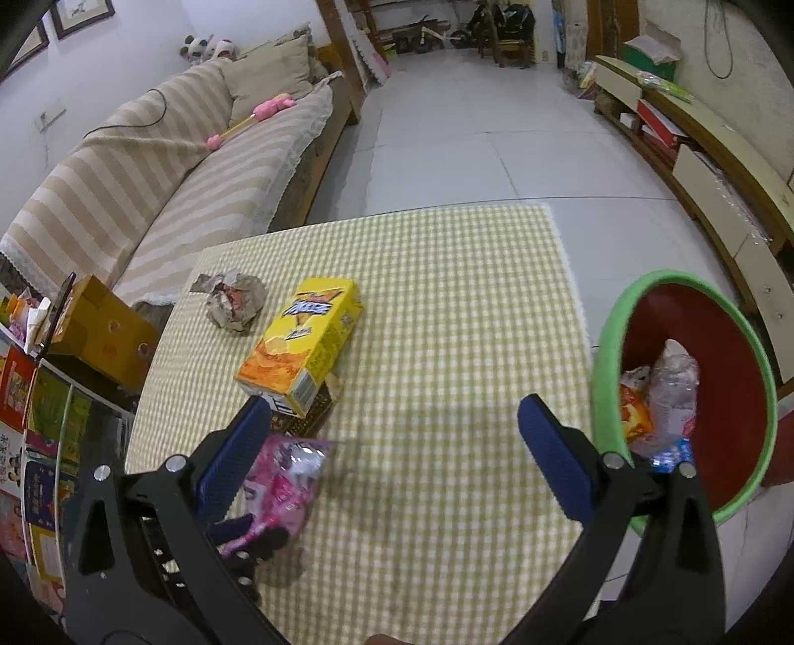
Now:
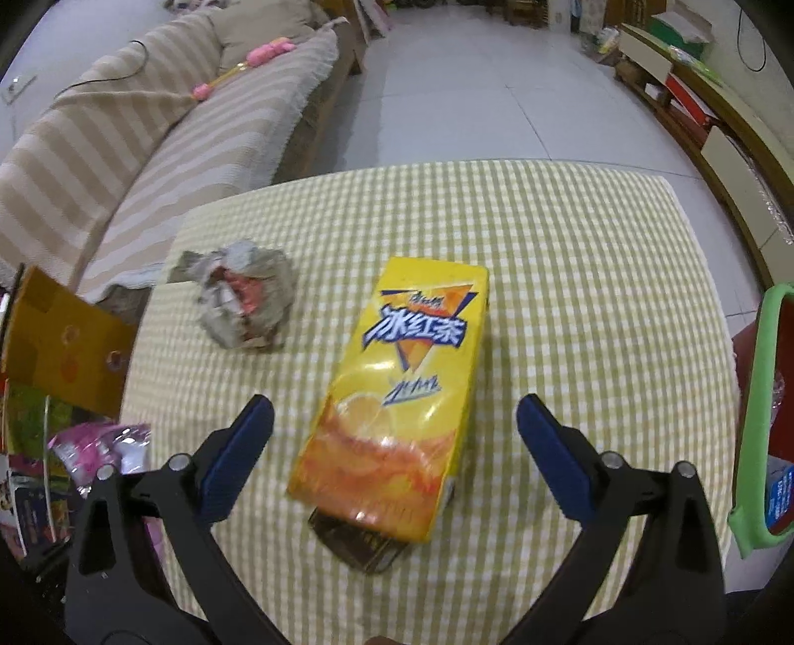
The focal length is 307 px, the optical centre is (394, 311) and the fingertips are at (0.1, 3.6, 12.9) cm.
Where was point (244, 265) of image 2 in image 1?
[233, 282]
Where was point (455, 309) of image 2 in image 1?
[328, 299]
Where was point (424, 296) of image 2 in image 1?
[316, 294]
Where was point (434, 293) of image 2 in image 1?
[322, 292]
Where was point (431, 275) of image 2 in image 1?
[324, 284]
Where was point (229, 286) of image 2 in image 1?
[225, 294]
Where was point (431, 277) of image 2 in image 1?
[324, 285]
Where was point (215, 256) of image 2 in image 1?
[218, 277]
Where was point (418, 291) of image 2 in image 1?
[314, 292]
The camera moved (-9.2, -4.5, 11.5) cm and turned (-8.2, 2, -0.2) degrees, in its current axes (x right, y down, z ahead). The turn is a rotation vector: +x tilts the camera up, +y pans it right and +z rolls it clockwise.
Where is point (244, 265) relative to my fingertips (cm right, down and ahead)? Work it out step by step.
Match in image 1: (233, 282)
Lens distortion: large, but it mostly cancels out here
Corrected for the turn = (233, 282) rotated by (8.2, -2, 0.2) degrees = (215, 235)
Shift in y = 235 - 265 = -30 px
Pixels from centre = 235 - 311 = -76 px
Depth = (focal length * move down - pixels from centre * move ahead) / shift = (307 * (-4.5) - (-76) * 11.5) / (-30) = (-1381.5 - (-874)) / (-30) = -507.5 / (-30) = 16.9 cm
Right of the camera ≈ -9.1 cm
Down from the camera ≈ -2.8 cm
Offset = (right, down, depth) - fingertips = (-9.1, -2.8, 16.9) - (0.1, 3.6, 12.9) = (-9.2, -6.4, 4.0) cm
If I closed now, would that point be between the fingertips? no
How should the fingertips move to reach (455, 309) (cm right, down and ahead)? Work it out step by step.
Match in image 1: (328, 299)
Lens distortion: small
Corrected for the turn = (328, 299) rotated by (8.2, -2, 0.2) degrees = (316, 254)
Shift in x = 316 - 455 = -139 px
Pixels from centre = 316 - 394 = -78 px
Depth = (focal length * move right - pixels from centre * move ahead) / shift = (307 * (-9.2) - (-78) * 11.5) / (-139) = (-2824.4 - (-897)) / (-139) = -1927.4 / (-139) = 13.9 cm
Right of the camera = (x - centre x) * depth / focal length = (455 - 394) * 13.9 / 307 = 2.8 cm
Down from the camera = (y - centre y) * depth / focal length = (309 - 311) * 13.9 / 307 = -0.1 cm
Offset = (right, down, depth) - fingertips = (2.8, -0.1, 13.9) - (0.1, 3.6, 12.9) = (2.7, -3.7, 1.0) cm
If I closed now, would that point be between the fingertips? no
